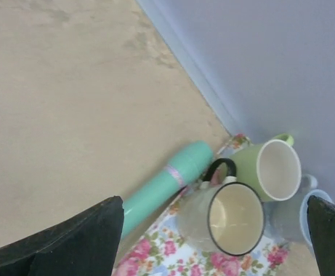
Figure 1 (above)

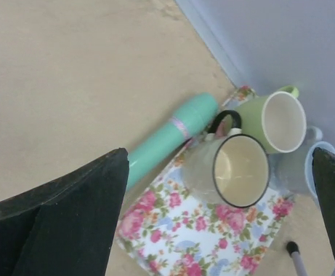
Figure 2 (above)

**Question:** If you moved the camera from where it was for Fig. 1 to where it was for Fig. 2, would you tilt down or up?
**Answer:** Down

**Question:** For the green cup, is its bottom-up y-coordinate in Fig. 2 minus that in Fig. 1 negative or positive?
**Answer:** Positive

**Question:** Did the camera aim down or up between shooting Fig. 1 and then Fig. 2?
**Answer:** Down

